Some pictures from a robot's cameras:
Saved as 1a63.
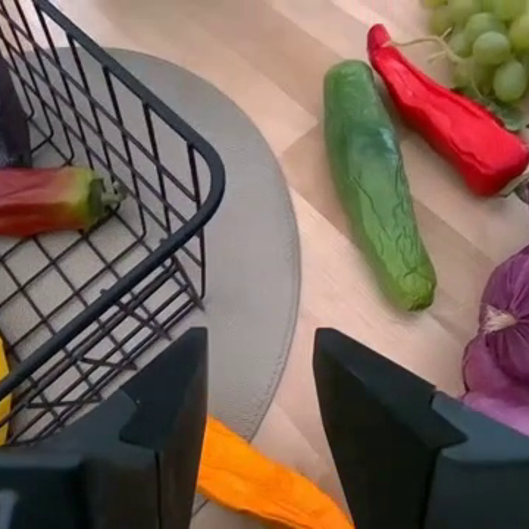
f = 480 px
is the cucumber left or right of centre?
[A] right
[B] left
[A]
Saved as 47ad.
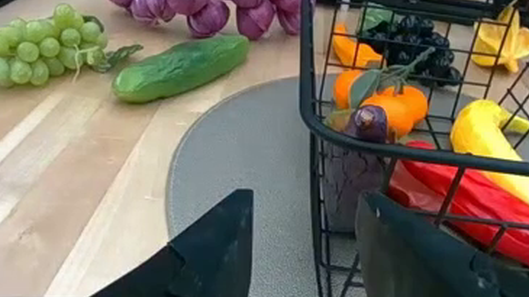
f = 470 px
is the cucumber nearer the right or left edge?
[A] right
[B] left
[B]
